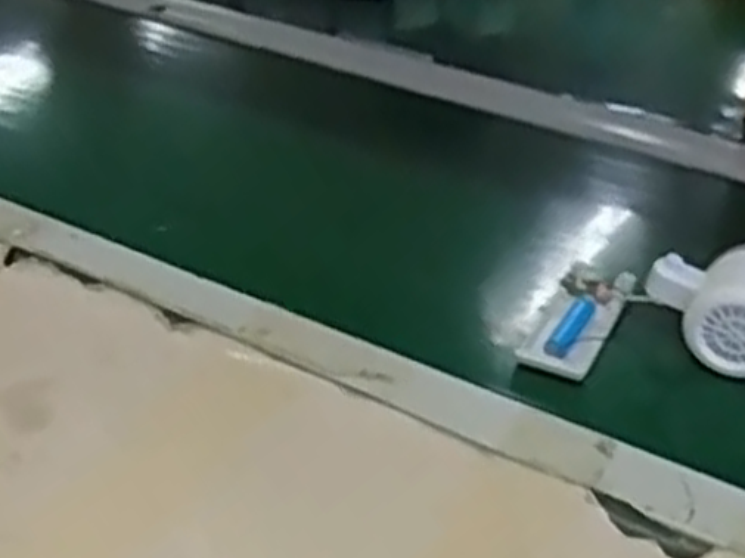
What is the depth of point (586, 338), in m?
0.629
